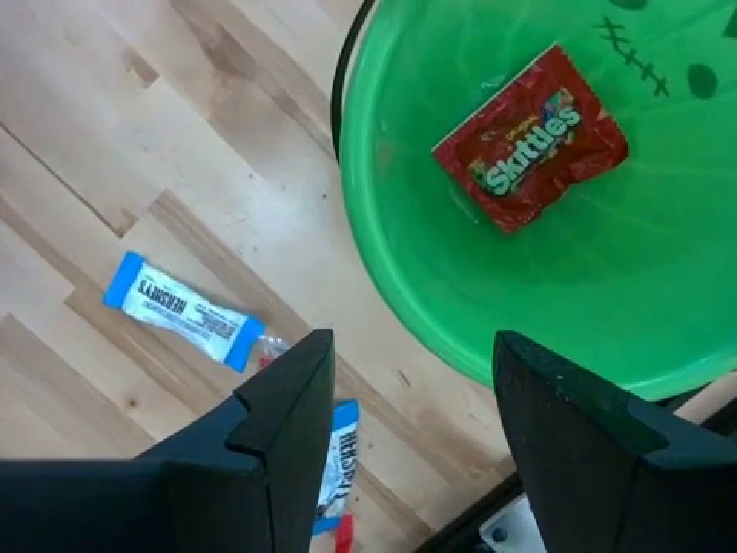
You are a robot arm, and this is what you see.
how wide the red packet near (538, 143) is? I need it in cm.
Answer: Approximately 8.0 centimeters
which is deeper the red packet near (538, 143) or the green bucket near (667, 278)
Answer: The red packet
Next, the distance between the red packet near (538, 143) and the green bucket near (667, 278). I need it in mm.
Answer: Approximately 96 millimeters
